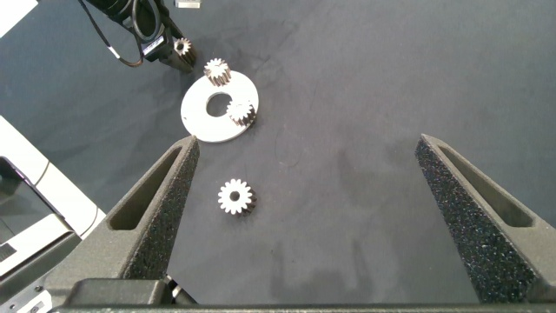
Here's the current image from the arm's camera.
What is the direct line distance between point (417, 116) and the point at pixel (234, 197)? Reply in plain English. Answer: Straight-line distance, point (417, 116) to the point at pixel (234, 197): 306 millimetres.
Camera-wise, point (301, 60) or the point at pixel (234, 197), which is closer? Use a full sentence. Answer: Comparing how far point (301, 60) and the point at pixel (234, 197) are from the camera, the nearer is the point at pixel (234, 197).
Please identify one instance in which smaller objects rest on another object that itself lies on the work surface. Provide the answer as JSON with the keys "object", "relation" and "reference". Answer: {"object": "two small metallic gears", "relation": "on", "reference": "pale round plate with a central hole"}
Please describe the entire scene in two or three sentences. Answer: A dark grey work surface is viewed from above between two dark, rough-textured gripper fingers. A pale round plate with a central hole lies on the surface with two small metallic gears on it, and another gear lies separately on the surface. At the upper left, a black mechanical device with a cable is next to a further gear, and white equipment is visible along the left edge.
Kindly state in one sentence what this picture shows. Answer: The picture shows a gripper's view of a dark work surface with several small metallic gears, a pale ring-shaped plate and part of a black mechanical device.
